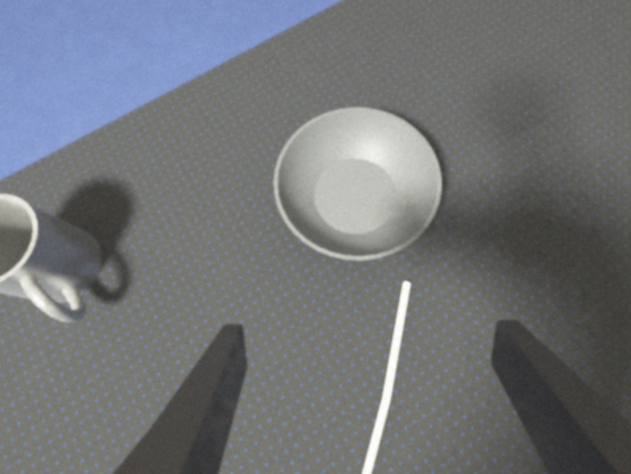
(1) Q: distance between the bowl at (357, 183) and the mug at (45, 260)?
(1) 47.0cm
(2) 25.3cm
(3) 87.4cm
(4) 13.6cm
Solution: 2
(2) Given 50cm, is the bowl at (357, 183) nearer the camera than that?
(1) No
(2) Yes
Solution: 2
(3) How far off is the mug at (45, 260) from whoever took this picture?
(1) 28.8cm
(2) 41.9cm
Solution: 1
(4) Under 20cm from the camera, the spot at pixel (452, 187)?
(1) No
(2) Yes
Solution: 1
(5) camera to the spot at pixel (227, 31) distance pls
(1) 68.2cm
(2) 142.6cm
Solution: 2
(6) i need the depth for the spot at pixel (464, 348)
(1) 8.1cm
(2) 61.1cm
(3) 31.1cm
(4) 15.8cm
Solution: 3
